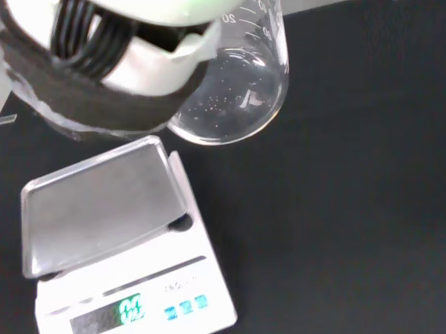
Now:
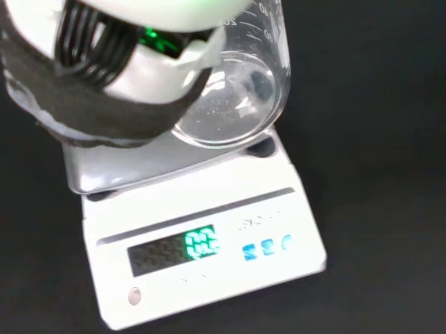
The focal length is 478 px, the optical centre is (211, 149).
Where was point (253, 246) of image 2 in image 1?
[173, 308]
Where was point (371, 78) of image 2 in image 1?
[281, 154]
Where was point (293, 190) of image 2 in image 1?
[205, 257]
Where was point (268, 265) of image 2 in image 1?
[186, 323]
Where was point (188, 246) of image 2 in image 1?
[121, 313]
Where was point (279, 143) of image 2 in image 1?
[198, 217]
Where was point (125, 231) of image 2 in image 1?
[69, 305]
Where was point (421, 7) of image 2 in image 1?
[326, 88]
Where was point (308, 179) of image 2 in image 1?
[226, 245]
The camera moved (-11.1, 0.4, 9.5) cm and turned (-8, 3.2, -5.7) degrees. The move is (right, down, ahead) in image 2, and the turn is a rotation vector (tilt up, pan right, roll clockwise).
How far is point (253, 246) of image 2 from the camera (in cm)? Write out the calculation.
Match in image 1: (173, 308)
Lens distortion: small
With the camera's turn undone = (173, 308) rotated by (8, -3.2, 5.7) degrees = (136, 232)
Parallax in x = 136 - 253 = -117 px
Pixels from centre = 136 - 211 = -75 px
Depth = (focal length * move right - pixels from centre * move ahead) / parallax = (478 * (-11.1) - (-75) * 9.5) / (-117) = (-5305.8 - (-712.5)) / (-117) = -4593.3 / (-117) = 39.3 cm
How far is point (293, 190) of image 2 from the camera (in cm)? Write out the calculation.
Match in image 1: (205, 257)
Lens distortion: small
With the camera's turn undone = (205, 257) rotated by (8, -3.2, 5.7) degrees = (171, 186)
Parallax in x = 171 - 293 = -122 px
Pixels from centre = 171 - 211 = -40 px
Depth = (focal length * move right - pixels from centre * move ahead) / parallax = (478 * (-11.1) - (-40) * 9.5) / (-122) = (-5305.8 - (-380)) / (-122) = -4925.8 / (-122) = 40.4 cm
